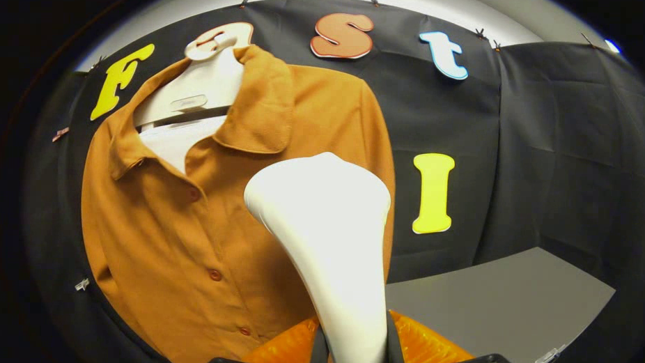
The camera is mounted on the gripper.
Estimate the camera's range to the soft shirt near (187, 250). Measure in millimeters. 194 millimeters.
Please compute the straight-line distance between the steamer near (332, 257) and the soft shirt near (187, 250). Measure in millimeters. 175 millimeters.
which one is more distant point (356, 121) or the steamer near (332, 257) Point (356, 121).
